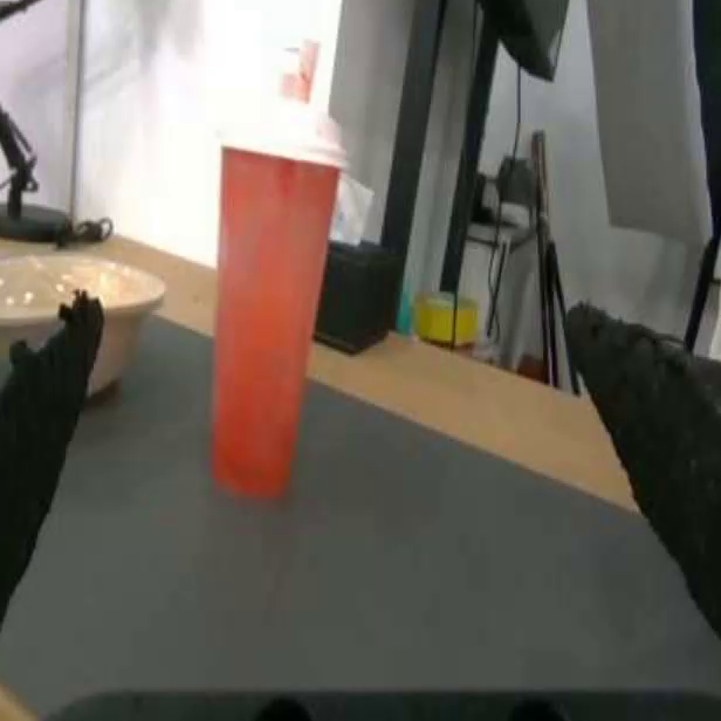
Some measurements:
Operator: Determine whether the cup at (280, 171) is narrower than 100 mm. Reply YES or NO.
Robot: YES
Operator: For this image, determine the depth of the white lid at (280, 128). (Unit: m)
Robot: 0.338 m
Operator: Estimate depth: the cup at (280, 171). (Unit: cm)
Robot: 33.8 cm
